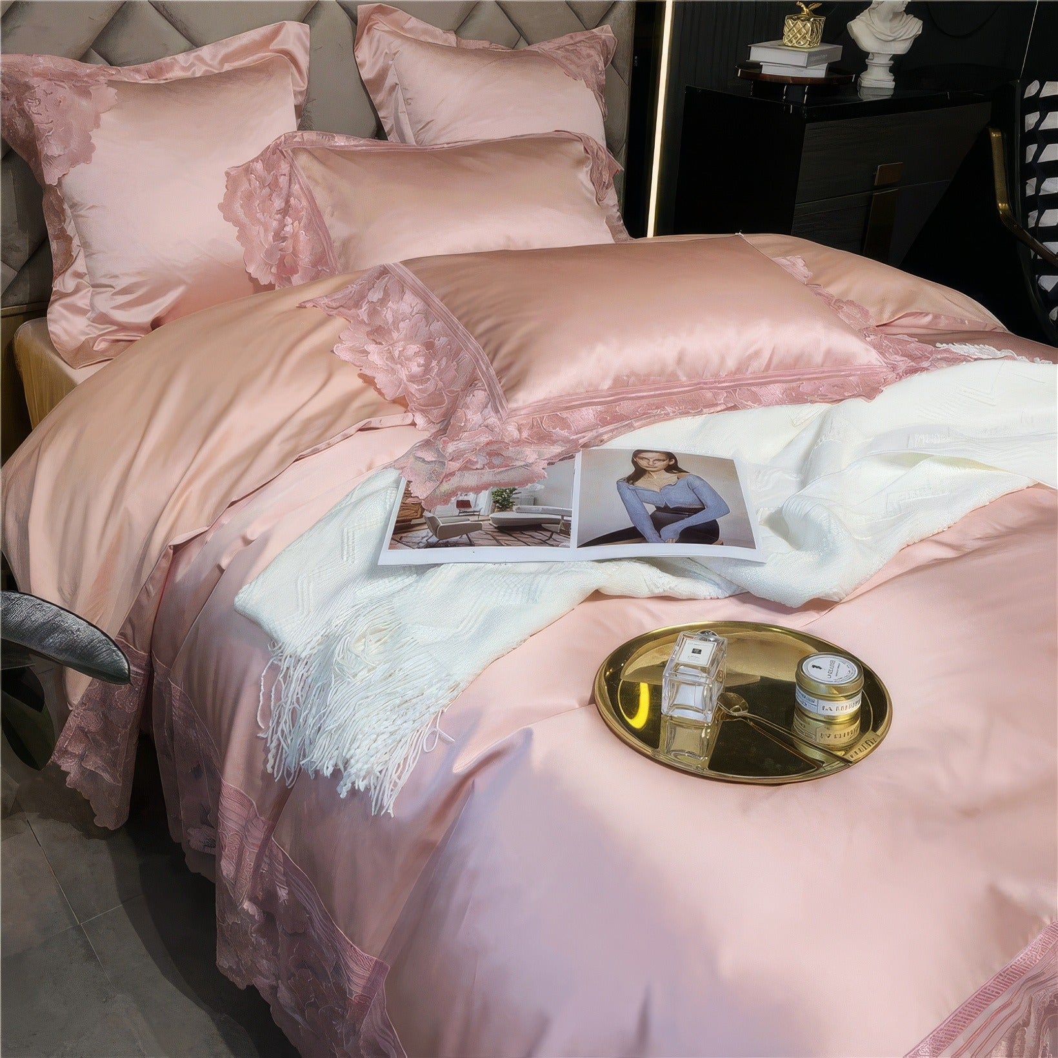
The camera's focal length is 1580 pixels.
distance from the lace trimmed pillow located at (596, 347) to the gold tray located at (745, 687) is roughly 62 centimetres
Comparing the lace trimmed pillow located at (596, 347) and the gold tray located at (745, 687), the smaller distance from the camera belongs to the gold tray.
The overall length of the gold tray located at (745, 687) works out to 28 centimetres.
